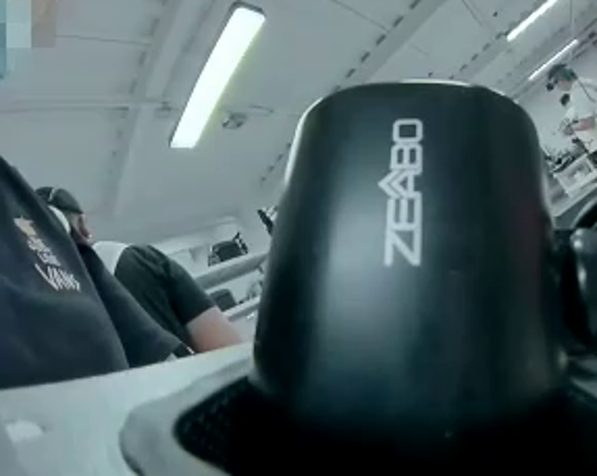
Operator: please estimate depth for the hair dryer near (398, 265)
Report lengths in centimeters.
Robot: 7.5
Operator: At what distance from the camera does point (367, 23) appear (centimeters)?
Robot: 249.0
Operator: Report the point-to-point distance between point (221, 63) and the hair dryer near (398, 265). Report lengths in centimeters.
Robot: 215.0
